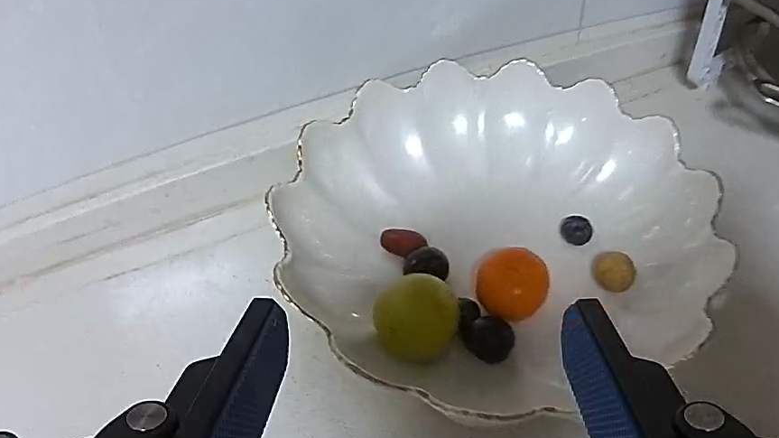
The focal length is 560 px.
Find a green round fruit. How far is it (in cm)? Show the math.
Pixel: (418, 312)
Opposite edges: (406, 360), (424, 274)
Size in pixels = √((424 − 406)² + (360 − 274)²) = 88 px
Physical size ≈ 4.9 cm
Distance = focal length × physical size ÷ size in pixels = 560 × 4.9 ÷ 88 = 31.2 cm
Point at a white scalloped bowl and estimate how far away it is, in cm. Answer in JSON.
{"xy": [473, 162], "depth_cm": 43.0}
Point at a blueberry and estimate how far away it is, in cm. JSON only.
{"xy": [578, 231], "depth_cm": 37.0}
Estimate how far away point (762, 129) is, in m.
0.484
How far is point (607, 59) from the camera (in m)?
0.511
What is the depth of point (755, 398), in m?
0.288
